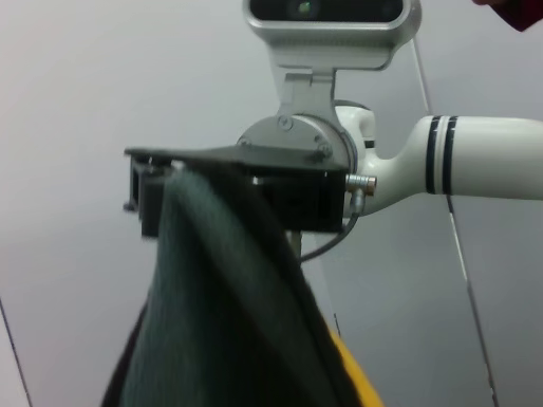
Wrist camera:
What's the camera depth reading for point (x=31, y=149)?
about 0.678 m
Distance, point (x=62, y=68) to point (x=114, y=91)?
about 0.056 m
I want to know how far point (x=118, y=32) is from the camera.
about 0.677 m
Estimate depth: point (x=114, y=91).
about 0.683 m
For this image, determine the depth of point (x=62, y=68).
about 0.674 m
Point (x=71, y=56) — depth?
about 0.674 m
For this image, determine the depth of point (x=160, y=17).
about 0.680 m
